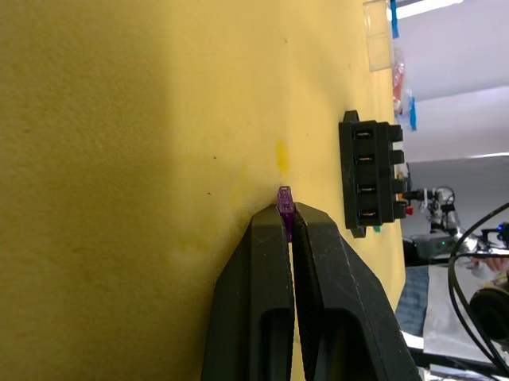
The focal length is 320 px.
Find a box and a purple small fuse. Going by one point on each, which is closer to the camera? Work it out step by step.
Box: pixel (370, 182), depth ~ 18.7 cm
Purple small fuse: pixel (284, 199), depth ~ 9.9 cm
Compare the depths: 9.9 < 18.7
Closer to the camera: purple small fuse
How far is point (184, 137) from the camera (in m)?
0.077
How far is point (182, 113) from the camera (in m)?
0.077
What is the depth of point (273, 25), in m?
0.119
